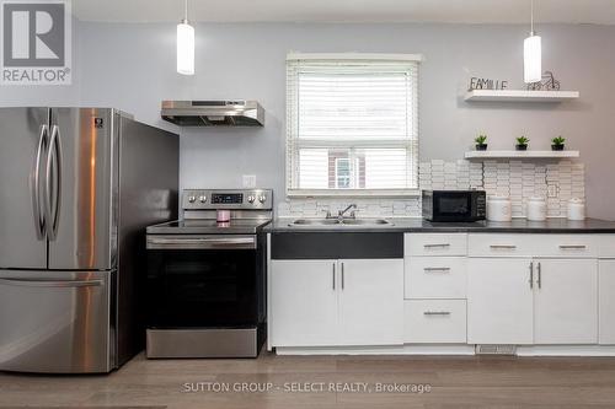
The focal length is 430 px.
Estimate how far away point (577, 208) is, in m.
3.27
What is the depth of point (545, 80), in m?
3.42
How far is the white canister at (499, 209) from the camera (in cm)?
324.6
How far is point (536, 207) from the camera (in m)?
3.26
